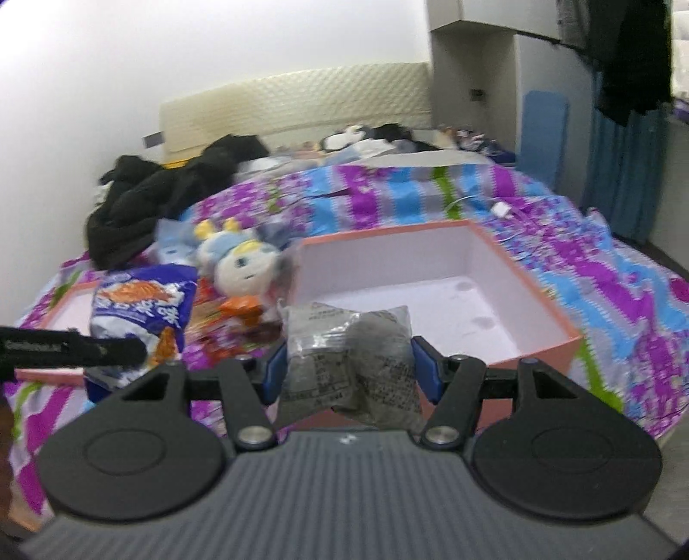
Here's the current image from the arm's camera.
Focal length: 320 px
Checking: how far is the plush doll located at 246,263 from my camera right now, in cm? Reply in plain English. It may not be in the frame, in which case answer "N/A". 55.4 centimeters from the camera.
How far from point 154,55 is point 570,440, in cm? Reply in plain English. Around 258.6 centimeters.
Give me the range from the camera to the open pink box located at 538,302. Use cm. Reply in plain English. It may not be in the frame, in which case answer "N/A". Roughly 34.5 centimeters.
